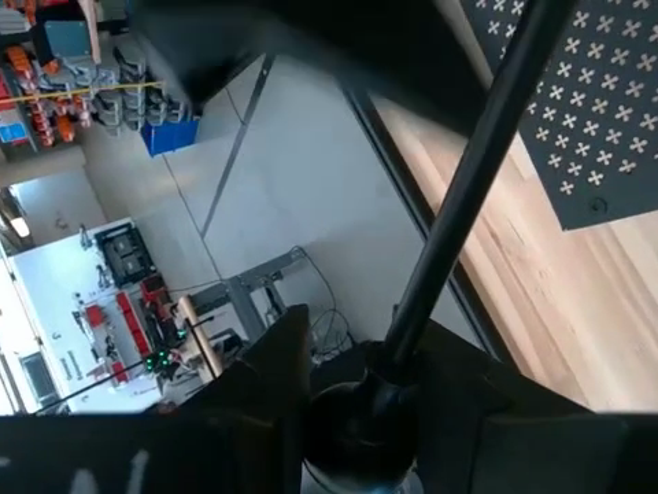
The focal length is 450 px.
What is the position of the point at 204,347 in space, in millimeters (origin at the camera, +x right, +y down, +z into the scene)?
(-704, 570, 2478)

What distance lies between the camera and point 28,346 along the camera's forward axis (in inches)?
162.62

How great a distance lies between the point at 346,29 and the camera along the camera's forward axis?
84 millimetres

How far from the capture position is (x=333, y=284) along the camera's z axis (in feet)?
8.761

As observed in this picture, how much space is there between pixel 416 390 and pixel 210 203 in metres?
4.240

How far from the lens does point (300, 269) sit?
117.23 inches

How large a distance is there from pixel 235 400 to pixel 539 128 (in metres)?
0.236

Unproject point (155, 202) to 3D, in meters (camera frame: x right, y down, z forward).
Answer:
(-2.064, -0.529, 5.193)

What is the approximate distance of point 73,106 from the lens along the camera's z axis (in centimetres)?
294.2

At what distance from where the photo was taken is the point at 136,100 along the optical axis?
9.807 feet

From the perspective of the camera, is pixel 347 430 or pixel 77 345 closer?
pixel 347 430

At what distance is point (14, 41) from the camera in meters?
2.358

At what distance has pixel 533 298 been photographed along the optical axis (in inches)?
17.80

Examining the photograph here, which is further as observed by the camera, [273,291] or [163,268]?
[163,268]

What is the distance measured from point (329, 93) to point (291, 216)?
37.46 inches

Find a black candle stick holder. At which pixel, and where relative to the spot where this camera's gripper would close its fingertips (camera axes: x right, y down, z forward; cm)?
(454, 235), offset (1.4, -2.2, -3.8)

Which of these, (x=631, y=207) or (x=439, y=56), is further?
(x=631, y=207)

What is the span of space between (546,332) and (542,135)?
27.9 centimetres
